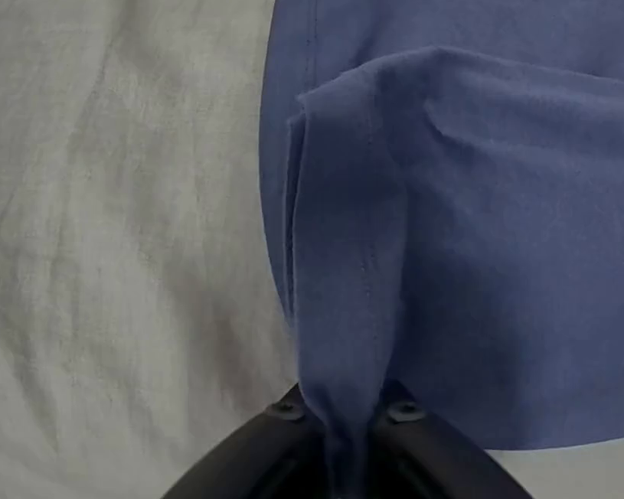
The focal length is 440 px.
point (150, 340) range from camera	13 cm
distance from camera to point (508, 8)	16 cm
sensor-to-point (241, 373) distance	12 cm
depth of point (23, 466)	11 cm
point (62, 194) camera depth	14 cm
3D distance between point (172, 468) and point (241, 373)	4 cm
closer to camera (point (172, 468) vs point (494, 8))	point (172, 468)
